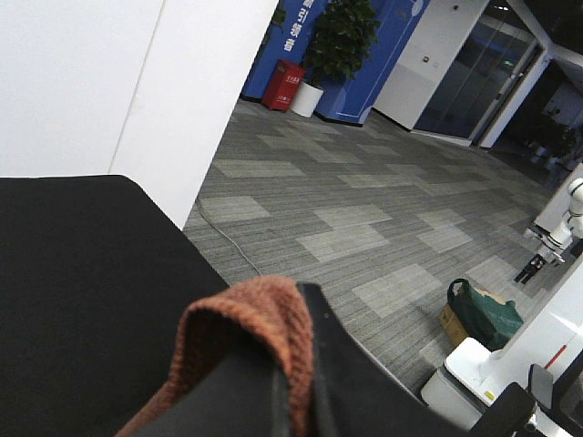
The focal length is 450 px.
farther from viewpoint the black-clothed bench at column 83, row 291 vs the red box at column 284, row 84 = red box
